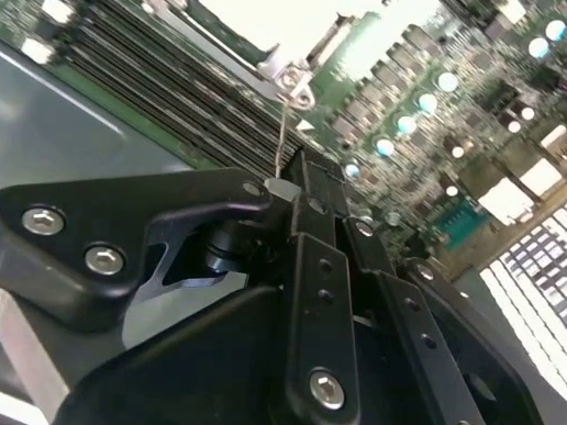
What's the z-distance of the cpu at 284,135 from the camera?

21.7cm

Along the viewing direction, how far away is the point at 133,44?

19.3cm

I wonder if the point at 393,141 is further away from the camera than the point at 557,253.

yep

